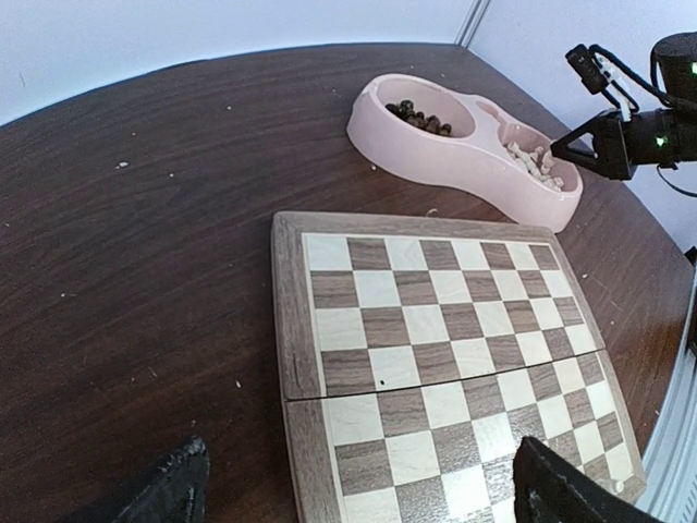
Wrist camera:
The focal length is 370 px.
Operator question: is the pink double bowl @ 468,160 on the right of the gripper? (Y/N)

Y

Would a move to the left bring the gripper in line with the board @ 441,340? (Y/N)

N

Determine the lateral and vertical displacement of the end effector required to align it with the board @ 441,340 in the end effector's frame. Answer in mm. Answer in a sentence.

The alignment correction needed for the board @ 441,340 in the gripper frame is 55 mm right and 58 mm down.

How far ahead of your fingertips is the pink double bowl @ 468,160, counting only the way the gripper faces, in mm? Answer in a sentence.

The remaining forward travel before the fingers are even with the pink double bowl @ 468,160 is 317 mm.

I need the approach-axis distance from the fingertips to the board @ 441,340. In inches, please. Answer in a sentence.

Only counting the approach direction, the board @ 441,340 is forward of the fingertip plane by 5.7 in.

